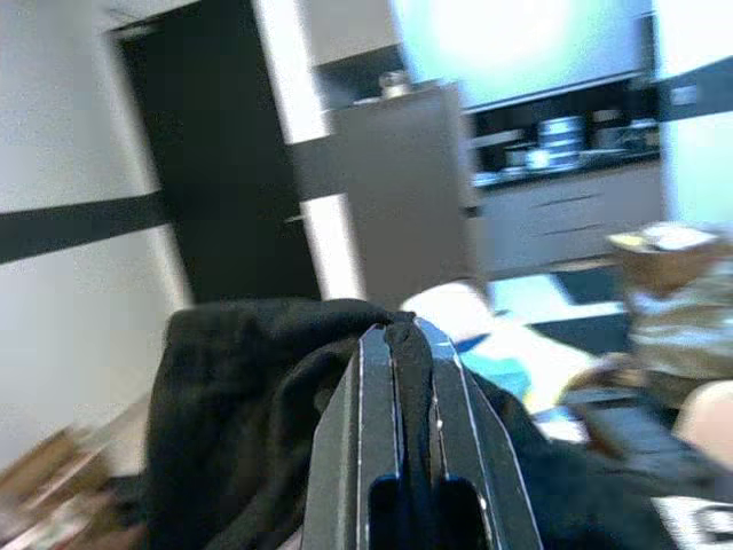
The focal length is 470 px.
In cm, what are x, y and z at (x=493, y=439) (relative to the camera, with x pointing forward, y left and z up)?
(7.2, -1.9, -2.6)

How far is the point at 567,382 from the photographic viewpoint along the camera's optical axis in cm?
93.9

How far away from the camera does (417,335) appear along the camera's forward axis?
3.90 inches

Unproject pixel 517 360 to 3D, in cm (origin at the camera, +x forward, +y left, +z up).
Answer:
(97.5, -30.4, -18.5)

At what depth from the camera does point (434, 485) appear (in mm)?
67

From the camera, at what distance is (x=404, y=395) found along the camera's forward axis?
0.08 meters

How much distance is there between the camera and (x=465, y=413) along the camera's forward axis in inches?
2.98

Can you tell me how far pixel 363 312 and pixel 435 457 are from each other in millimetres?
54

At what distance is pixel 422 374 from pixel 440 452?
0.059 ft

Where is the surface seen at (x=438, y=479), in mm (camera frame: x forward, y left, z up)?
(67, -10, -30)

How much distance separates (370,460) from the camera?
2.67 inches

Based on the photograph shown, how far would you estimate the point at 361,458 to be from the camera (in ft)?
0.22

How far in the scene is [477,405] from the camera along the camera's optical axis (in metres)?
0.08

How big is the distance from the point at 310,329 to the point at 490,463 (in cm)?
6.7

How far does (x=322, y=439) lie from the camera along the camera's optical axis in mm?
76

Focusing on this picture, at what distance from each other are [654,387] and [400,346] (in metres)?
0.99
